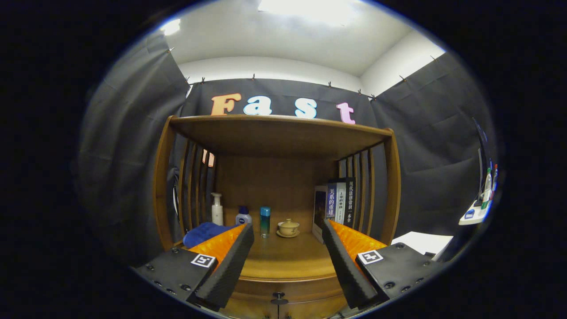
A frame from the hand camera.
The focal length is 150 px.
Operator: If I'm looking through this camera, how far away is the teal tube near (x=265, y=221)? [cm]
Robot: ~50.2 cm
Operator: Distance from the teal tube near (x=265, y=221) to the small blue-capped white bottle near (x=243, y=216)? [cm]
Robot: ~8.4 cm
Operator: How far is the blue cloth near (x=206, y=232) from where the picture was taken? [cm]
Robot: ~33.6 cm
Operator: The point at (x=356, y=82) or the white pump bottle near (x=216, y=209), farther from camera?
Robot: The point at (x=356, y=82)
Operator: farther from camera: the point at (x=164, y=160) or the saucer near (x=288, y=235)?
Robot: The saucer near (x=288, y=235)
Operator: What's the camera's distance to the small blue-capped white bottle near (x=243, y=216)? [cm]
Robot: ~49.5 cm
